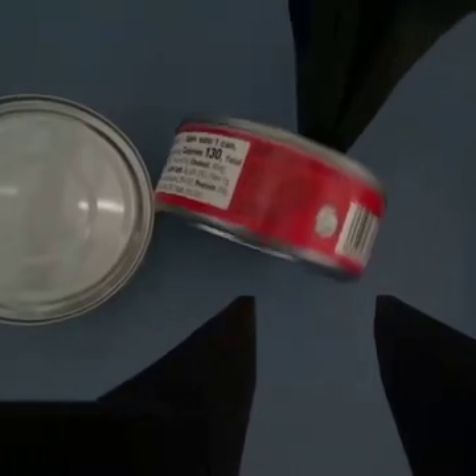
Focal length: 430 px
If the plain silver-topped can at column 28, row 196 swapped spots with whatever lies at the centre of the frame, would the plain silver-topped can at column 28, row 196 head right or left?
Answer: right
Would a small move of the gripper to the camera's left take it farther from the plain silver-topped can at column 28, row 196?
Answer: no
